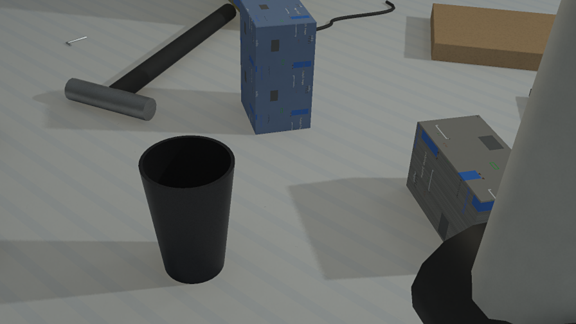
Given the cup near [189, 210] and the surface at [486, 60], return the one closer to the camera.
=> cup near [189, 210]
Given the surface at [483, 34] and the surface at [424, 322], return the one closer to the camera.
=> surface at [424, 322]
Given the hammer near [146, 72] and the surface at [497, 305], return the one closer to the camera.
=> surface at [497, 305]
